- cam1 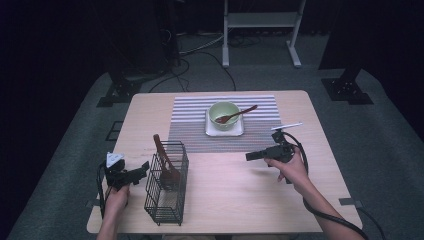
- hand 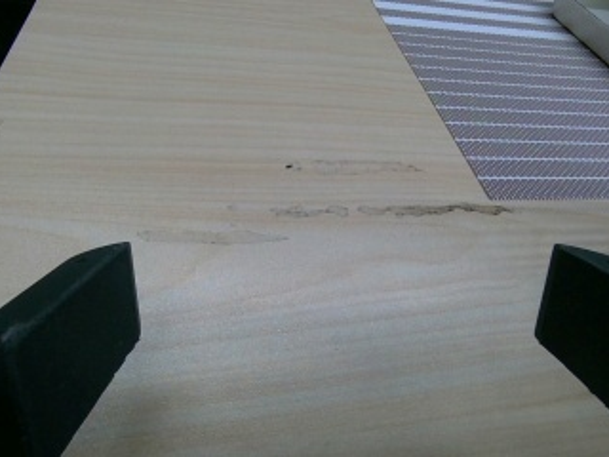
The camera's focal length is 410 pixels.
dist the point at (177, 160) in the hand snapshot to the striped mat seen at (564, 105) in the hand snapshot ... 216 mm.
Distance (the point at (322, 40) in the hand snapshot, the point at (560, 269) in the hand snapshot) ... 204 mm.
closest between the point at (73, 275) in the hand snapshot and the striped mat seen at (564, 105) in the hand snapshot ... The point at (73, 275) in the hand snapshot.
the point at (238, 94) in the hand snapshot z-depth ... 198 mm.
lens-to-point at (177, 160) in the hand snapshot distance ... 164 mm.
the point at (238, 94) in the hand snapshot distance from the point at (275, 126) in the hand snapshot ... 29 mm.
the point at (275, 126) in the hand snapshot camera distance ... 187 mm.
